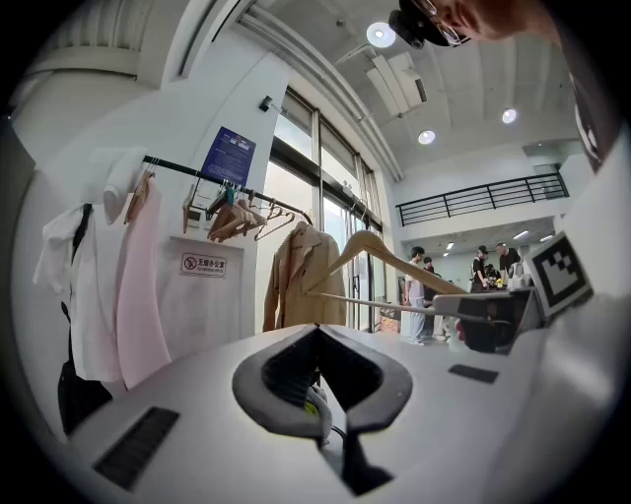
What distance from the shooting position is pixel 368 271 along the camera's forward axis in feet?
9.271

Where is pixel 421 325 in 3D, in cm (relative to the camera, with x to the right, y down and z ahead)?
(183.1, 128.2, 209.7)

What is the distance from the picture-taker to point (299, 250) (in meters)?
0.822

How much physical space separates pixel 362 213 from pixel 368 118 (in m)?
2.488

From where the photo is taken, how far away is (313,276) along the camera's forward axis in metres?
0.686

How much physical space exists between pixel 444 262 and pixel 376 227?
3600 millimetres

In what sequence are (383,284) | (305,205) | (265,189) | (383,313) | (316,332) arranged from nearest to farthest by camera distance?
(316,332)
(265,189)
(305,205)
(383,313)
(383,284)

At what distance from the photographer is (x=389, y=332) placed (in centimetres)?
272.8

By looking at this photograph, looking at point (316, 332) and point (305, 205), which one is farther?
point (305, 205)

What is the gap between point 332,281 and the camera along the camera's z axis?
60.0cm

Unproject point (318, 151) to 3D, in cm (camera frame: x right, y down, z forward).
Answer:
(5.7, -164.3, 215.7)

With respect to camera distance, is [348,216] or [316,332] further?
[348,216]

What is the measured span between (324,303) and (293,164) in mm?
1737

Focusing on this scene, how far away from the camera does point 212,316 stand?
699 millimetres

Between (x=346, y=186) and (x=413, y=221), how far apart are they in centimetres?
310.9

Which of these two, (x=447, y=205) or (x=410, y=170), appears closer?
(x=447, y=205)

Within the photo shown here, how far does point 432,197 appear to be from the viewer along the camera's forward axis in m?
3.873

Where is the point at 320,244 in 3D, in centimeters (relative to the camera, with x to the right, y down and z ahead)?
(2.6, -3.3, 70.0)

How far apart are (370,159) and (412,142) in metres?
2.176

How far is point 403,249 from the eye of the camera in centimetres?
432.1

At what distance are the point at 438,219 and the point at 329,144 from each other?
149.42 inches

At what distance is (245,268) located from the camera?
868mm

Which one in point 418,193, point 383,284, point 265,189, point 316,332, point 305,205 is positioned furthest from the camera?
point 418,193
